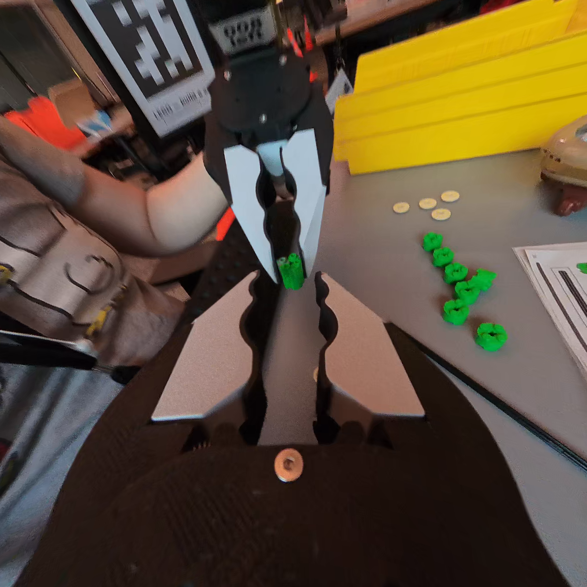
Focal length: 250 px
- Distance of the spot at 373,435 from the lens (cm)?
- Estimated at 6.6 centimeters.
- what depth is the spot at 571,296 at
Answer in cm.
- Roughly 17.3 centimeters from the viewpoint.
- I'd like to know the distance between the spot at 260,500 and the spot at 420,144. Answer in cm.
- They're about 39.0 centimeters apart.
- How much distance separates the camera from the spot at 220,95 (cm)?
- I'd estimate 17.7 centimeters.
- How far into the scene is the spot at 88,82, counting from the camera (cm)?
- Close to 346.7 centimeters.
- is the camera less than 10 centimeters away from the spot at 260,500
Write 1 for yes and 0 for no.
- 1
